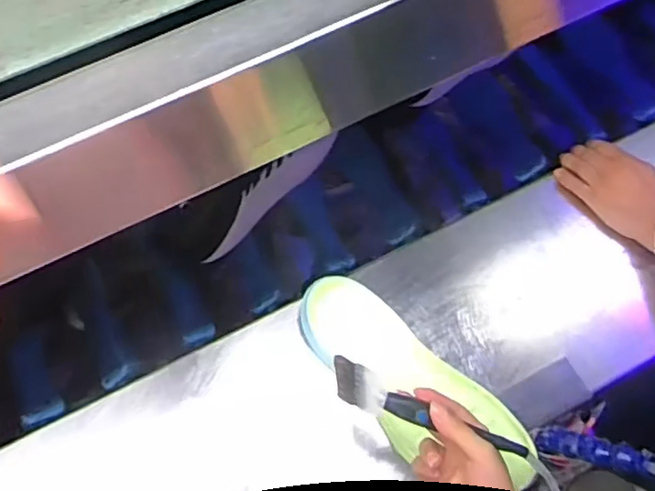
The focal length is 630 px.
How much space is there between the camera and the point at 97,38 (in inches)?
13.66

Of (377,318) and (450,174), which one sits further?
(450,174)

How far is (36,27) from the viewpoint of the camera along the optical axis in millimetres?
349

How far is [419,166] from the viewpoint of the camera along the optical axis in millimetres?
929

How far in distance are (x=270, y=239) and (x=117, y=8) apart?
562mm

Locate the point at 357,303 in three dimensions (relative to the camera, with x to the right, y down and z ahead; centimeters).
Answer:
(3.1, 6.1, 65.8)

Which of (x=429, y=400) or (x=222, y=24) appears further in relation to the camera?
(x=429, y=400)

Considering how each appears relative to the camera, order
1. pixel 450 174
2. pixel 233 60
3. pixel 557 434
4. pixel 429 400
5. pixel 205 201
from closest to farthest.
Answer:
1. pixel 233 60
2. pixel 429 400
3. pixel 557 434
4. pixel 205 201
5. pixel 450 174

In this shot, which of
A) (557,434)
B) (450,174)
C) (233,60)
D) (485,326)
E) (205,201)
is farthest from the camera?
(450,174)

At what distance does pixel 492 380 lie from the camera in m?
0.678

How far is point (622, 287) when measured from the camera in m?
0.728

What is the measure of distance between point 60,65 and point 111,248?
489mm

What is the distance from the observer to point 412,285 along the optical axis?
72.9cm

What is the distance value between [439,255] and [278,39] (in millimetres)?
454

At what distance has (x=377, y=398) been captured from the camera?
530 millimetres

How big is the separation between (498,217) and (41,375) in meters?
0.593

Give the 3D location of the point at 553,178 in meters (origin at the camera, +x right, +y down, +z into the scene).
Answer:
(0.277, -0.082, 0.773)

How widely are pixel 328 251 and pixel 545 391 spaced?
0.302 m

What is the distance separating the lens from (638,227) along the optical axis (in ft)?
2.333

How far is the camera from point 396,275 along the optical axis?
733 mm

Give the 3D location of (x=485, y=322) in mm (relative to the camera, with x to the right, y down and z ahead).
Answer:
(178, 87, 712)

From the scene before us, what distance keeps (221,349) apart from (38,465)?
224 millimetres
